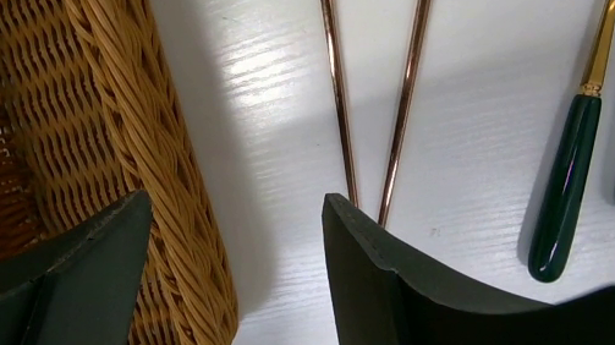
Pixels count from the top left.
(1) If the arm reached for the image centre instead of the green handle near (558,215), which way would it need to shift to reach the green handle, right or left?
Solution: Right.
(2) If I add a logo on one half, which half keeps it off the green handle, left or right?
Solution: Left.
